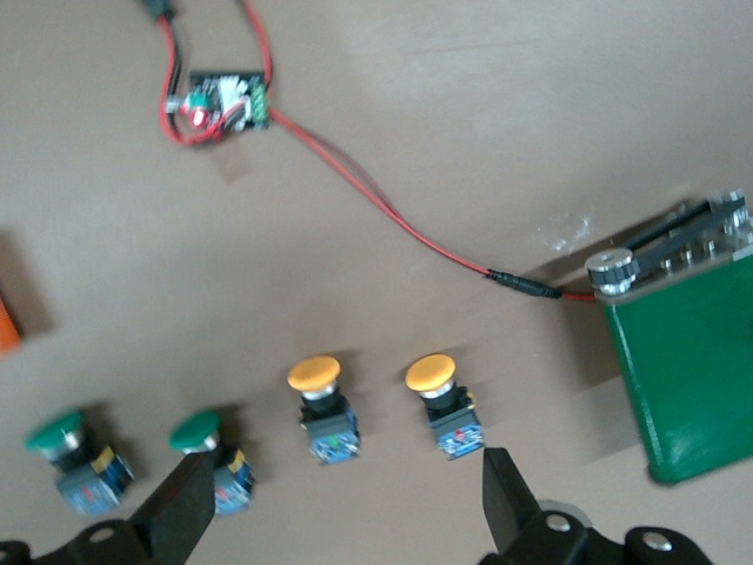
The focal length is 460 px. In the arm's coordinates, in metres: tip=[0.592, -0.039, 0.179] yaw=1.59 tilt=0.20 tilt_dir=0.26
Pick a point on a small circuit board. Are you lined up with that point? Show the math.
Small circuit board: pixel (225, 104)
Spot straight below the gripper: (353, 301)
Error right in the image: about -0.078 m
Error up in the image: about 0.140 m
Image right, in the arm's axes = (cos(yaw), sin(yaw)) = (cos(1.59), sin(1.59)) = (-0.019, 1.000)
Image up, in the arm's axes = (-sin(yaw), cos(yaw)) = (-1.000, -0.019)
Move = error right * image right + error up * image up = -0.078 * (-0.019, 1.000) + 0.140 * (-1.000, -0.019) = (-0.139, -0.081) m
Target = tip + move = (0.592, -0.039) + (-0.139, -0.081) = (0.453, -0.120) m
Distance to move = sqrt((-0.139)^2 + (-0.081)^2) = 0.161 m
Lined up (within 0.02 m)? 0.161 >= 0.02, so no
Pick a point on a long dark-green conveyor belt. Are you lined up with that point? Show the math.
Long dark-green conveyor belt: pixel (695, 352)
Spot straight below the gripper: (353, 301)
Error right in the image: about 0.222 m
Error up in the image: about -0.022 m
Image right, in the arm's axes = (cos(yaw), sin(yaw)) = (cos(1.59), sin(1.59)) = (-0.019, 1.000)
Image up, in the arm's axes = (-sin(yaw), cos(yaw)) = (-1.000, -0.019)
Move = error right * image right + error up * image up = 0.222 * (-0.019, 1.000) + (-0.022) * (-1.000, -0.019) = (0.018, 0.222) m
Target = tip + move = (0.592, -0.039) + (0.018, 0.222) = (0.610, 0.183) m
Distance to move = sqrt(0.018^2 + 0.222^2) = 0.223 m
Lined up (within 0.02 m)? 0.223 >= 0.02, so no
